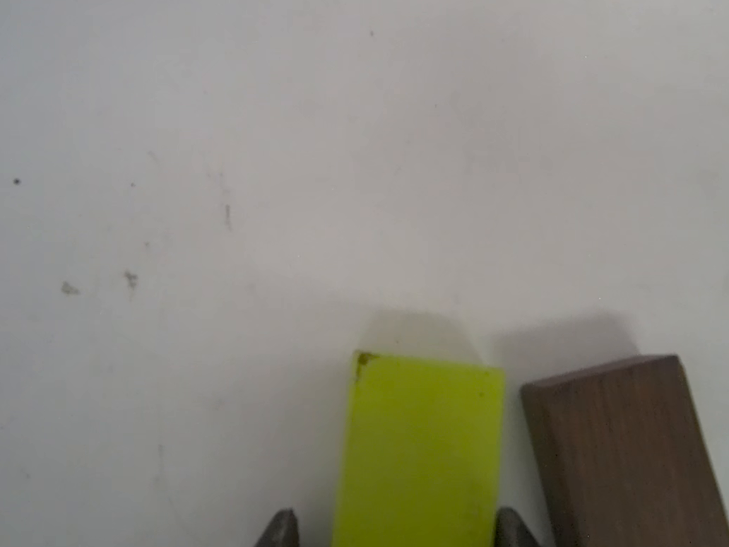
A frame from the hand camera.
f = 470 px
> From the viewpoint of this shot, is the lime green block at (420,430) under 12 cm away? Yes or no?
yes
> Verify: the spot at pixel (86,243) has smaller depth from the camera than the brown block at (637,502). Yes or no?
no
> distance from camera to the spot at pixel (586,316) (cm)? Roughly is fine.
10
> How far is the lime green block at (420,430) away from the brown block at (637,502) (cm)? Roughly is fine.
4
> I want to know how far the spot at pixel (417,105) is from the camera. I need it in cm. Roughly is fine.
11
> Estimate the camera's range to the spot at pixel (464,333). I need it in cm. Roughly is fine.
11
